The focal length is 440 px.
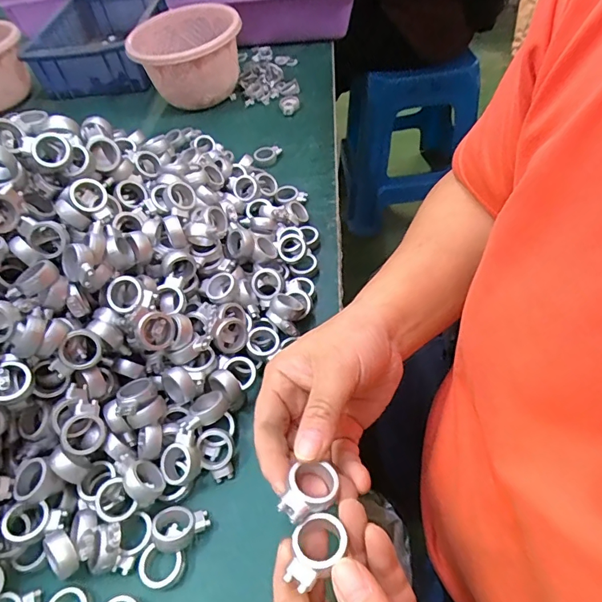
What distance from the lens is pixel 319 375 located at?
9.80 inches

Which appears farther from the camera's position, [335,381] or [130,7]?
[130,7]

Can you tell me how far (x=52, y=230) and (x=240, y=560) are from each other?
0.255 metres

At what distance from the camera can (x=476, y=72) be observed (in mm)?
1027

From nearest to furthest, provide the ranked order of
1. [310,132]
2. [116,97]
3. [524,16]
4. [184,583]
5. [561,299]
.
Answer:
[561,299] < [184,583] < [310,132] < [116,97] < [524,16]

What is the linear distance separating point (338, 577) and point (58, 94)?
733 mm

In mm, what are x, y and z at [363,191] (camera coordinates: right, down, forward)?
(164, -286, 1149)

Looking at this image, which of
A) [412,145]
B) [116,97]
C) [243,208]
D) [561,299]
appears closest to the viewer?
[561,299]

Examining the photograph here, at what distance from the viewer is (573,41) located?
0.606 feet

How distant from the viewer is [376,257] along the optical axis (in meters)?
1.300

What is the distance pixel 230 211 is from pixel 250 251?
0.133ft

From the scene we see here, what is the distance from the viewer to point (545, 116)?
0.205m

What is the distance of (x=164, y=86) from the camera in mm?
526

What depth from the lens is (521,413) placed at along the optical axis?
21.4 cm

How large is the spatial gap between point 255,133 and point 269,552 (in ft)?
1.448

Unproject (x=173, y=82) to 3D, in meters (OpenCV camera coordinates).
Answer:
(-0.151, -0.258, 0.518)

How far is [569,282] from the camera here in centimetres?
19.5

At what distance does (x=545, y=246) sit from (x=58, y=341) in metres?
0.284

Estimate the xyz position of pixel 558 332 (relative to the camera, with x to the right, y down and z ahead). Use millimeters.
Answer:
(117, 14, 200)

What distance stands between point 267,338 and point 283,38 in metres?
0.478

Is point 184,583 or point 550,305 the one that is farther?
point 184,583

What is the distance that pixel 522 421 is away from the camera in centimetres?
21.3

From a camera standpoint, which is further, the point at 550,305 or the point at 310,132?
the point at 310,132
